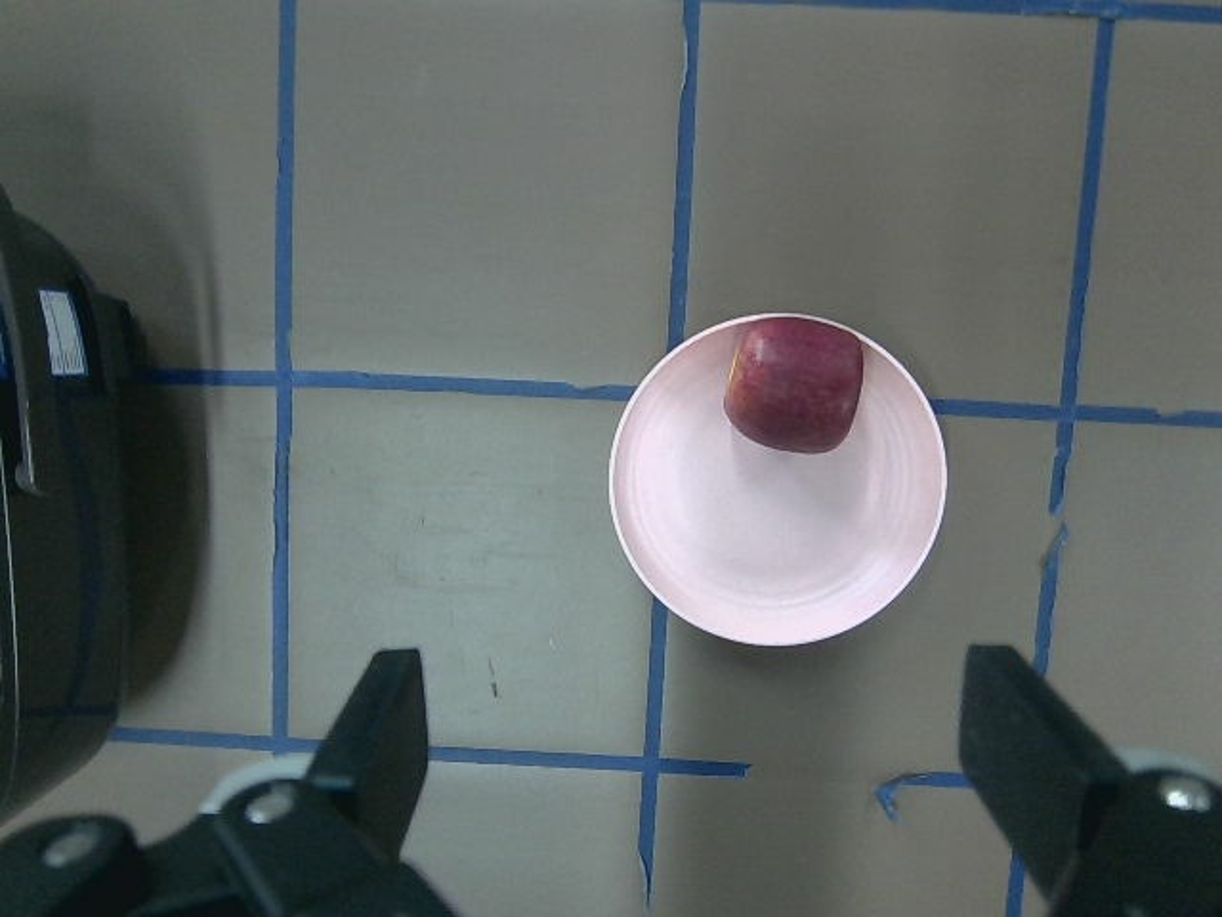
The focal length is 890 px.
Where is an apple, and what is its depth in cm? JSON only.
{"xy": [795, 373], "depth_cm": 46.5}
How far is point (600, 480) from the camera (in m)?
0.556
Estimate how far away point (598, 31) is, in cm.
52.8
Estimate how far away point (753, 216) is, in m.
0.537
